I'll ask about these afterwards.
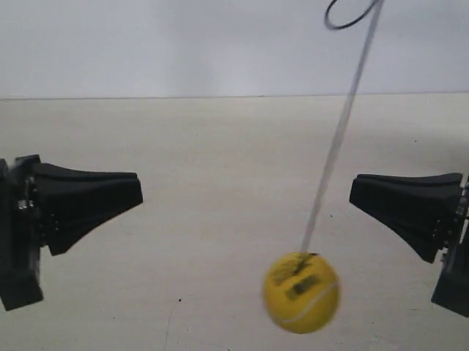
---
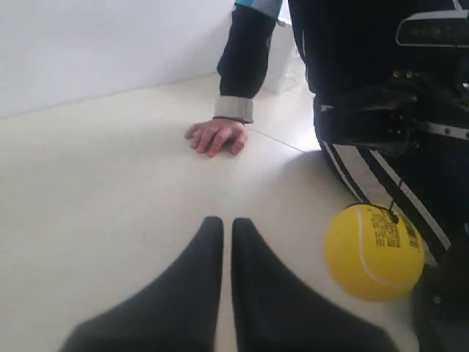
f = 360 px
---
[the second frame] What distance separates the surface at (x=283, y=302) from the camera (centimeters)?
6.8

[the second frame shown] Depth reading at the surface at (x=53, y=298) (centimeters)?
35.0

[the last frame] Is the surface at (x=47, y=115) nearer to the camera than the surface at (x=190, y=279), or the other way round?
surface at (x=190, y=279)

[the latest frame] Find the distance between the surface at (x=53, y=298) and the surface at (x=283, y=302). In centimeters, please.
35.3

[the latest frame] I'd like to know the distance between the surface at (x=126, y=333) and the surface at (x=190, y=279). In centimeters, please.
2.5

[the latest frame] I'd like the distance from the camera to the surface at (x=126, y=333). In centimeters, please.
5.2

